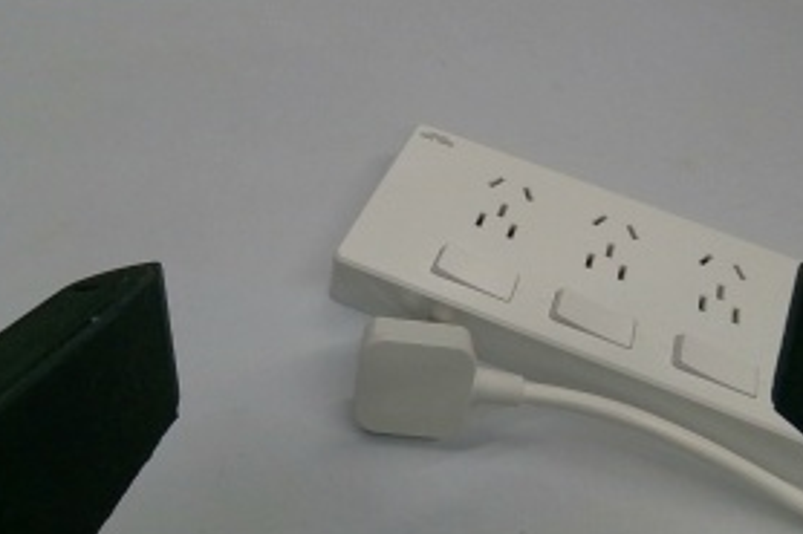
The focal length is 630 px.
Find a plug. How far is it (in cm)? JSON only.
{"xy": [423, 376], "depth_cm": 19.1}
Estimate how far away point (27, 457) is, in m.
0.061
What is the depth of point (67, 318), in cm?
7.2
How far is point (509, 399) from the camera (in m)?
0.199
